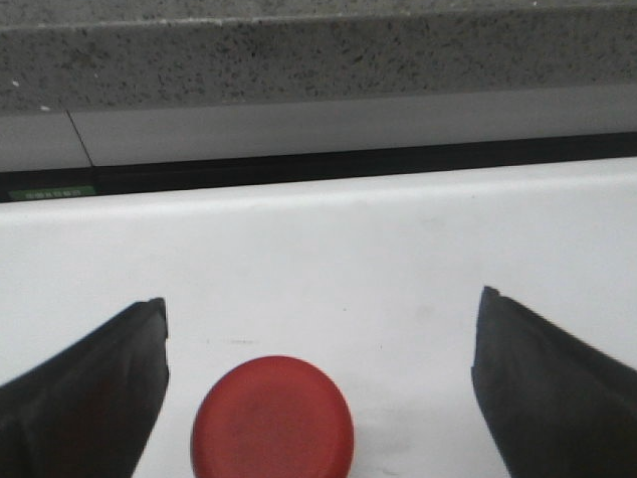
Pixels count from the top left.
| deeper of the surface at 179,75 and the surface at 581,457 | surface at 179,75 |
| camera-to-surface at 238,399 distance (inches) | 4.8 |
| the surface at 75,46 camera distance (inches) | 7.6 |
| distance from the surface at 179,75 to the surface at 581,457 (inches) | 7.6 |
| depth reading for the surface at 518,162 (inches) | 11.4 |
